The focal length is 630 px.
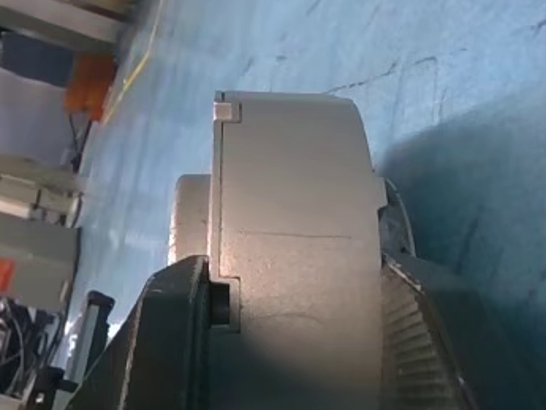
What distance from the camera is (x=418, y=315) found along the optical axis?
3.01 inches

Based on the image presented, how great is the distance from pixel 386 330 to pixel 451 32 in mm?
96

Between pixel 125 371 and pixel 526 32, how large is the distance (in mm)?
107

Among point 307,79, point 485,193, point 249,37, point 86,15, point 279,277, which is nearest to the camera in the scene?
point 279,277

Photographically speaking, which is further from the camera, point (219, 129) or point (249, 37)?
point (249, 37)

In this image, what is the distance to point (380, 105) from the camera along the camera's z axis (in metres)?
0.182

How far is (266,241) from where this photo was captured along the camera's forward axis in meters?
0.094

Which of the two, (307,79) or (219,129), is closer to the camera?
(219,129)

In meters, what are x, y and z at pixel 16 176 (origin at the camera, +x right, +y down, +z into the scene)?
(-0.381, -0.042, 0.899)

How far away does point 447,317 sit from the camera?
7.5cm

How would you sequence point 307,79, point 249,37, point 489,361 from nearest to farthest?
1. point 489,361
2. point 307,79
3. point 249,37

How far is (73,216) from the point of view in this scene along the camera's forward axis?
0.937 meters

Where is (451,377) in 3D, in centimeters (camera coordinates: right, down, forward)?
(1.9, 1.8, 6.7)

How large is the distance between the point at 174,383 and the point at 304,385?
0.028 meters

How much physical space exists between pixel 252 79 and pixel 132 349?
25.1 centimetres

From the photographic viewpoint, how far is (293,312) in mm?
90

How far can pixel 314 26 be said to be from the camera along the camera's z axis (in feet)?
0.820

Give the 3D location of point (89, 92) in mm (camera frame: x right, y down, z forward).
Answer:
(-308, -188, 1028)

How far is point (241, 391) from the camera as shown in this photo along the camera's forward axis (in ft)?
0.292

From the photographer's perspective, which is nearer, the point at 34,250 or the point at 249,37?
the point at 249,37

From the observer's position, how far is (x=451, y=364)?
0.068 meters

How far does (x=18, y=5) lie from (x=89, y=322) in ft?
2.823

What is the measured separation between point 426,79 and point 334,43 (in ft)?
0.228
